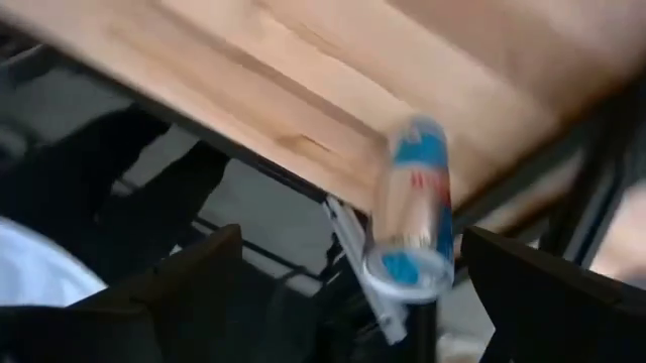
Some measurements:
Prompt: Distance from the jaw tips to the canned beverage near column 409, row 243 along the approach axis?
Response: 6.3 cm

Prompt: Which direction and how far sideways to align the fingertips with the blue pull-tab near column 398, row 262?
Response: right 2.9 cm

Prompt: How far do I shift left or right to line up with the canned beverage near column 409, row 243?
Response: right 3.4 cm

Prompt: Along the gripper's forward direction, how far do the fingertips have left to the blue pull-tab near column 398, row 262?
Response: 6.4 cm

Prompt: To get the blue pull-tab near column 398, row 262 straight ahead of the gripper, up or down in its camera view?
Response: down

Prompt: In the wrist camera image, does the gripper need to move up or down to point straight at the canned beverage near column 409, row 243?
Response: down

